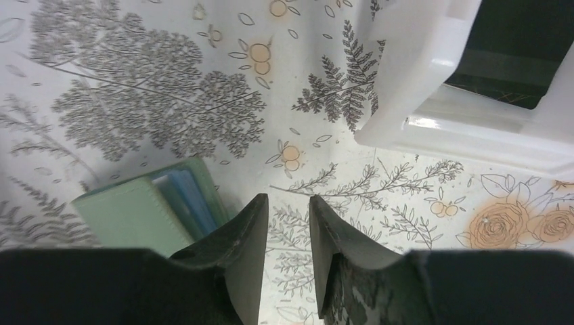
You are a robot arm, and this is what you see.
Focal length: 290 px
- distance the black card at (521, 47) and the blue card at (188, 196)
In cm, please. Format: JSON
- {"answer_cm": 20.1}
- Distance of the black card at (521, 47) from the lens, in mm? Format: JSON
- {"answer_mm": 154}
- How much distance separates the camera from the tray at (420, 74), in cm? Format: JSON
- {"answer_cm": 9.3}
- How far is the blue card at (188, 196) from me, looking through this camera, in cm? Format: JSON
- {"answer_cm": 17.3}
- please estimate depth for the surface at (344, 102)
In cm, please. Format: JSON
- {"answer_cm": 16.8}
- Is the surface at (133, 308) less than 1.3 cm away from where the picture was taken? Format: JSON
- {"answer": false}
